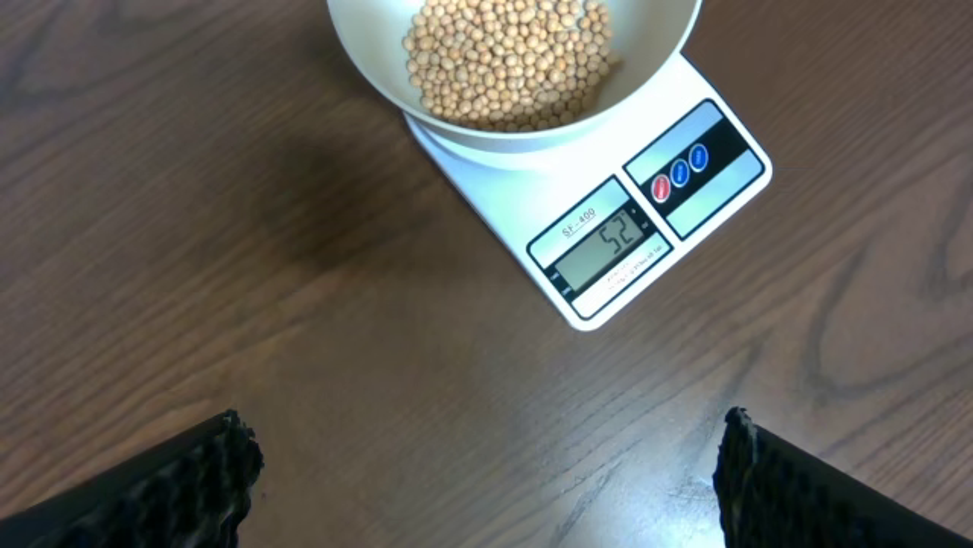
Laterally, the digital scale located at (599, 206) lies away from the gripper tips by 0.063 m to the right.
As far as I can tell, the digital scale located at (599, 206) is 0.286 m from the camera.
